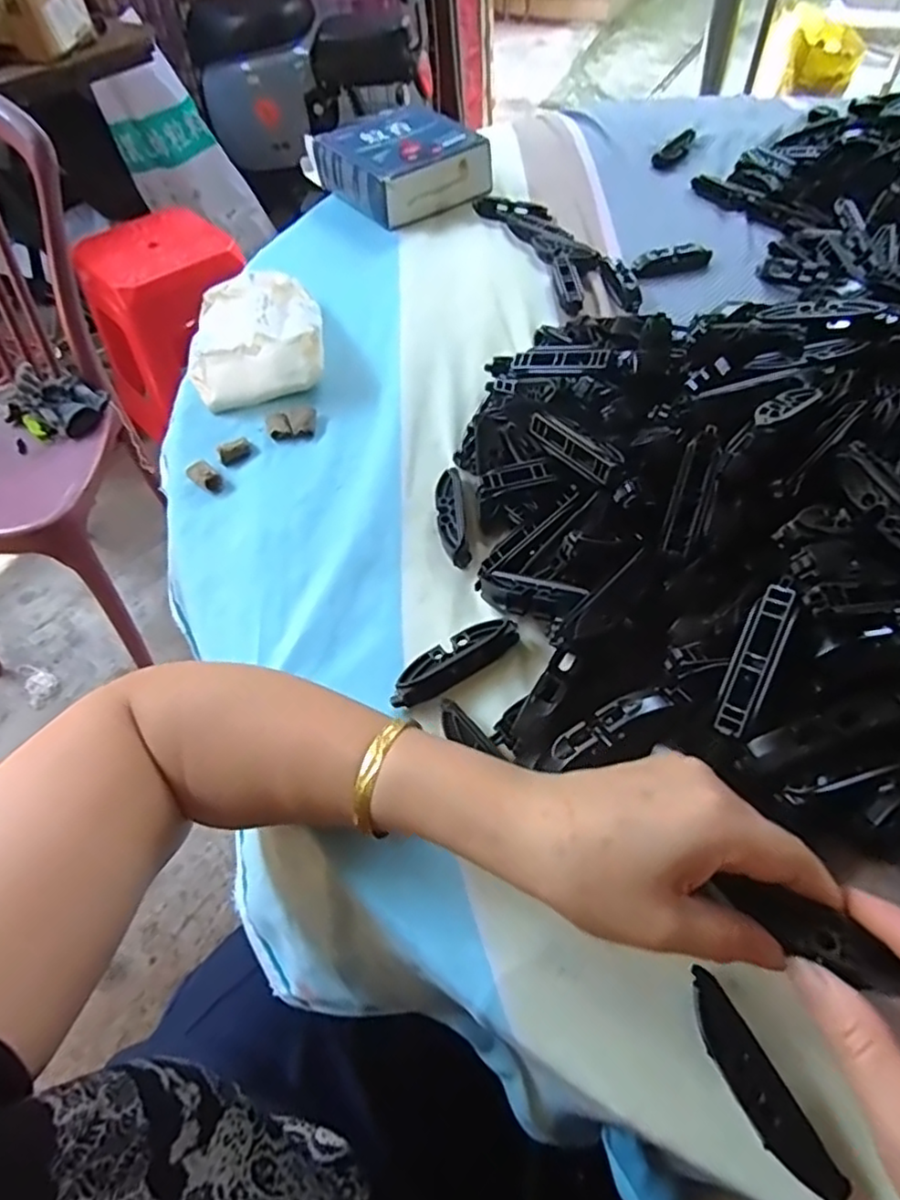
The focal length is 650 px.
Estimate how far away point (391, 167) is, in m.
0.686
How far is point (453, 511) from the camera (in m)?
0.424
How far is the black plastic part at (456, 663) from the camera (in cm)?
36.9
